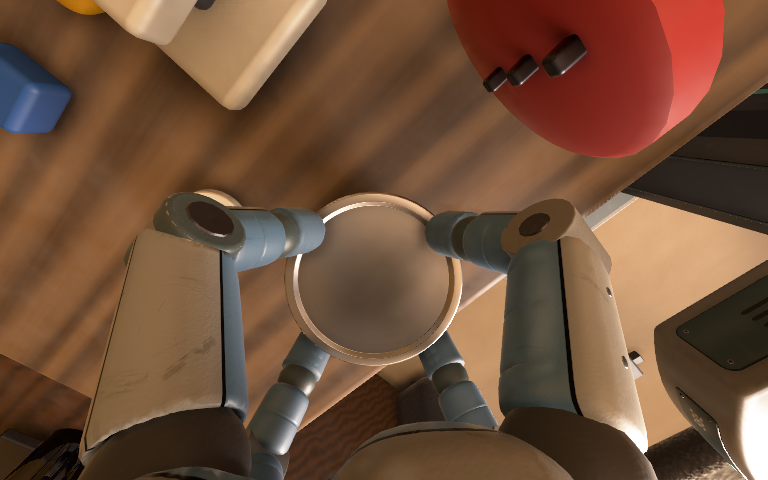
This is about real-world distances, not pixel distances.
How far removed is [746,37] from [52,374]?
0.713 meters

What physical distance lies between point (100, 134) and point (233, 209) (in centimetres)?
23.3

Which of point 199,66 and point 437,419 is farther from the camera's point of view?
point 437,419

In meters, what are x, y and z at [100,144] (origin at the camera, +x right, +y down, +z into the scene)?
(-0.226, -0.076, 0.226)

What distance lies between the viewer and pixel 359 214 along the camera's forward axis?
146 millimetres

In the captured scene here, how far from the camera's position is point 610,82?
0.095m

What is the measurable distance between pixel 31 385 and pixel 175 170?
70.9 cm

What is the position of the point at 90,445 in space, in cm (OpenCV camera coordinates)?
(-4.2, 2.9, 4.0)

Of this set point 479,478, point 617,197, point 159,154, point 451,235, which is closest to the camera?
point 479,478

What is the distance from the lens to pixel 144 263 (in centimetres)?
6.0

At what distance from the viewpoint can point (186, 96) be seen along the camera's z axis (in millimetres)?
214

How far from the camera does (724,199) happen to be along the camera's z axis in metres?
0.458

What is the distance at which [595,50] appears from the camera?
9.0 cm

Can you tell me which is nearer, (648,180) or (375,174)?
(375,174)

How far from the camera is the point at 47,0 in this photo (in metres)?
0.190

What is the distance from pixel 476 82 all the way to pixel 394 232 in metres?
0.149

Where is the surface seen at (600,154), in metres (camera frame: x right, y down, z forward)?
(0.101, -0.040, 0.132)

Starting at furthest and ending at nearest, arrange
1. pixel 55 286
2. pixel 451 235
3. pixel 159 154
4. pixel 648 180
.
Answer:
1. pixel 648 180
2. pixel 55 286
3. pixel 159 154
4. pixel 451 235

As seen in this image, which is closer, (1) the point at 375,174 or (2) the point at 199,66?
(2) the point at 199,66

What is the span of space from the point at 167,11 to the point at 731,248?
185.0cm

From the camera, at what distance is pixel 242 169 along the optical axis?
0.774 feet

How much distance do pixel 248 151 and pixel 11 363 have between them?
743 mm

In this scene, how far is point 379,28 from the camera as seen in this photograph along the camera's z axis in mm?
201
